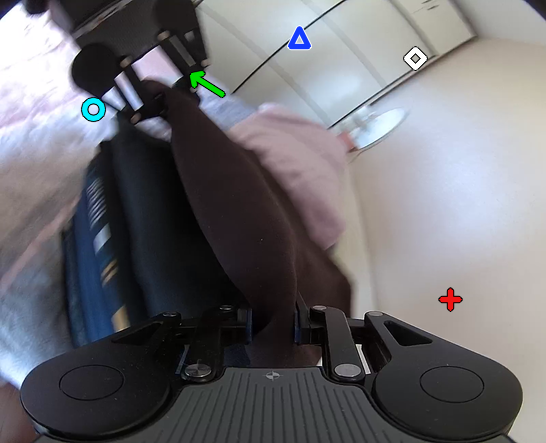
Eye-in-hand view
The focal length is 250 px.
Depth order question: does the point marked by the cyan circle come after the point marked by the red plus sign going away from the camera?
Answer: yes
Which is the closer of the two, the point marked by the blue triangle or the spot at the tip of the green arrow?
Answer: spot at the tip of the green arrow
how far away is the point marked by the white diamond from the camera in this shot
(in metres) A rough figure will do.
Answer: 1.4
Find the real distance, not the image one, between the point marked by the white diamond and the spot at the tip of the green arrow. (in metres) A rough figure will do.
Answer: 2.2
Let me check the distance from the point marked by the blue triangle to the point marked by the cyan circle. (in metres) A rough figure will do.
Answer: 1.7
